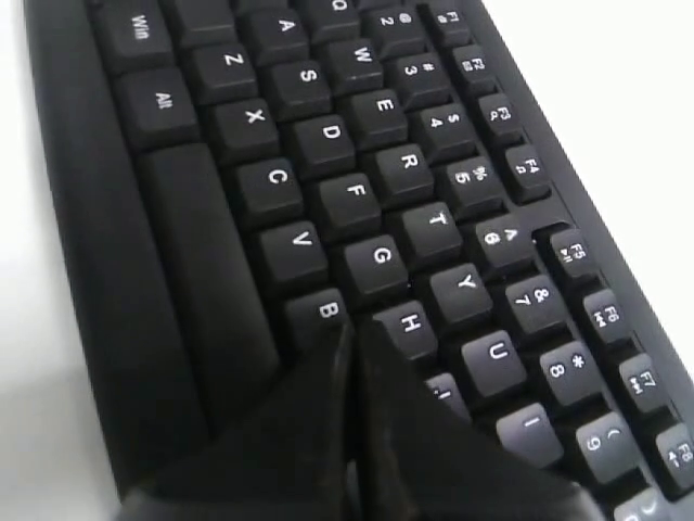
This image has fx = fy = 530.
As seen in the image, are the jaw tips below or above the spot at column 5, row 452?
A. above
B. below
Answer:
A
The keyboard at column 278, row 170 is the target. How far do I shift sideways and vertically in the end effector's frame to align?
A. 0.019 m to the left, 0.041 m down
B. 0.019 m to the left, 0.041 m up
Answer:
B
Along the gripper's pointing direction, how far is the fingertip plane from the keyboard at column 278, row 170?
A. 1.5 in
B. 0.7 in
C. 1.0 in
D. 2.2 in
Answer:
A
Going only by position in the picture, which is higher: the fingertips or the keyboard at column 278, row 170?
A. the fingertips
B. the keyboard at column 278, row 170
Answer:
B
